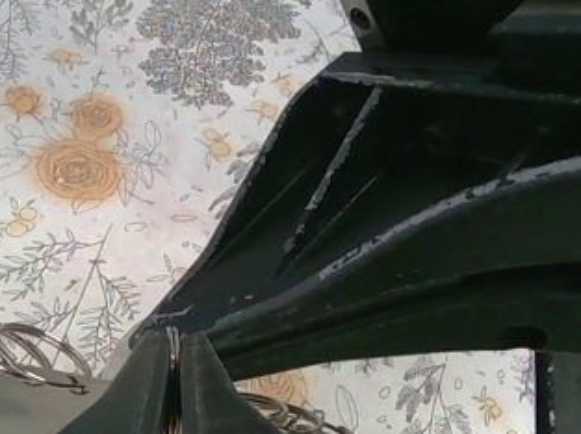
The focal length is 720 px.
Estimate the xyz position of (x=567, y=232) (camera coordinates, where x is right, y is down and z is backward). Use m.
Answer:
(0.043, 0.003, -0.120)

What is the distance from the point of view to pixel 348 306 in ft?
0.46

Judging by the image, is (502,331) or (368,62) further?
(368,62)

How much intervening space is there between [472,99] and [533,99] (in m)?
0.01

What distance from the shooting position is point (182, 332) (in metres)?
0.15

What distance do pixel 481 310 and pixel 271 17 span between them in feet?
1.23

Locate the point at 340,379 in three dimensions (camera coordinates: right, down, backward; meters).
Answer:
(0.021, 0.069, -0.309)

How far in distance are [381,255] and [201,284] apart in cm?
4.6

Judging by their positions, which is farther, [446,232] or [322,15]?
[322,15]

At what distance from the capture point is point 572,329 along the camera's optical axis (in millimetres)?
136

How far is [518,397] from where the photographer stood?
1.088ft

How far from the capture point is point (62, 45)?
1.316 ft

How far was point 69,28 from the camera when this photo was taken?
16.22 inches

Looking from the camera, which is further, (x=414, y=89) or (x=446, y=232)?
(x=414, y=89)

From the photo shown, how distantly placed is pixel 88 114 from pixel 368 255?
271 millimetres

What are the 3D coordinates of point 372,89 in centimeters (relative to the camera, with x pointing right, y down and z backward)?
(1.7, -2.7, -15.9)

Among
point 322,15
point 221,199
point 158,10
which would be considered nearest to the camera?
point 221,199

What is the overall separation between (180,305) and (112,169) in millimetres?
205

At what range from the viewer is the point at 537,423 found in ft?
1.07

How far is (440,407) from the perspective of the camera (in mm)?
315

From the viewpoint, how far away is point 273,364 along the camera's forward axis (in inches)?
5.93

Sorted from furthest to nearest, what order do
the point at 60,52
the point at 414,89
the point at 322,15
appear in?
the point at 322,15
the point at 60,52
the point at 414,89
